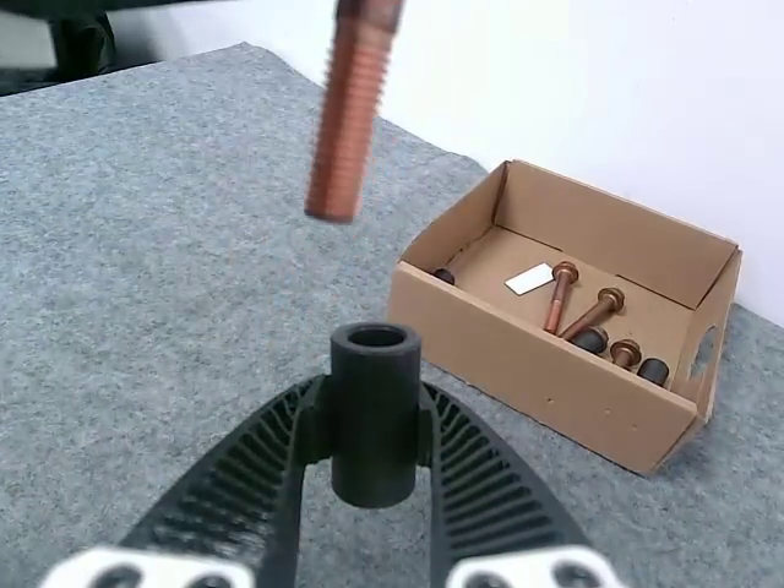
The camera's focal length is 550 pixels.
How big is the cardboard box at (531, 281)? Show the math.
Physical span ≈ 19.9 cm
Edge pixels: (426, 228), (715, 373)
Span in the image = √((715 − 426)² + (373 − 228)²) = 323 px
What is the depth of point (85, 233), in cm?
42.2
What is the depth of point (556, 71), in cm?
47.8
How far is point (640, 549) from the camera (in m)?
0.298
